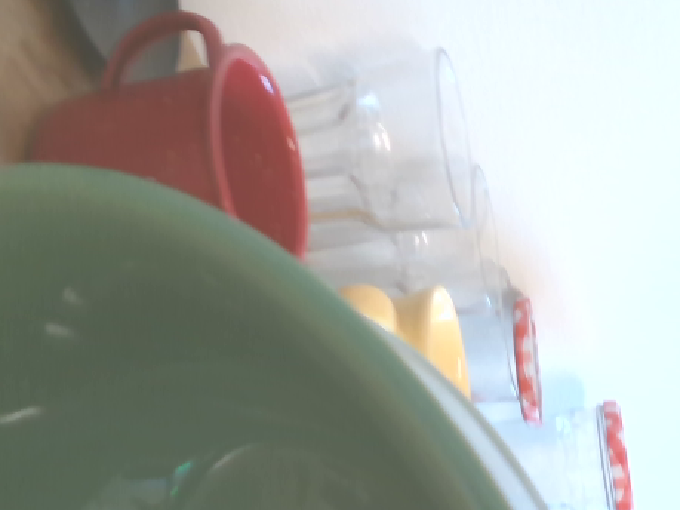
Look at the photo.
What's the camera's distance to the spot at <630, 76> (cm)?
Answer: 49.8 cm
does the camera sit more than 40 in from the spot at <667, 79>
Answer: no
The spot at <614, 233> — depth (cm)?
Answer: 53.6 cm
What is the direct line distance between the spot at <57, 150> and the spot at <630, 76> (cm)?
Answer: 32.4 cm
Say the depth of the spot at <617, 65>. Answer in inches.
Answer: 19.6 in
